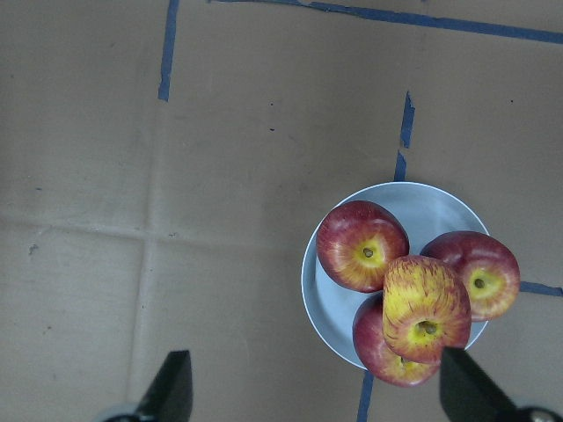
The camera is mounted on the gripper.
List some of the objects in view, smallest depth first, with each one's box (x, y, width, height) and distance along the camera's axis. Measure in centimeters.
1. red apple: [383, 256, 89, 108], 27.1 cm
2. red apple: [316, 200, 93, 93], 32.7 cm
3. red apple: [420, 231, 100, 90], 32.7 cm
4. red apple: [353, 292, 86, 95], 34.6 cm
5. blue tape strip: [217, 0, 346, 44], 38.1 cm
6. light blue bowl: [302, 182, 186, 187], 38.6 cm
7. blue tape strip: [400, 91, 15, 58], 38.8 cm
8. blue tape strip: [158, 0, 21, 101], 38.9 cm
9. blue tape strip: [393, 150, 13, 32], 39.1 cm
10. blue tape strip: [520, 281, 43, 16], 39.5 cm
11. blue tape strip: [356, 370, 18, 52], 40.9 cm

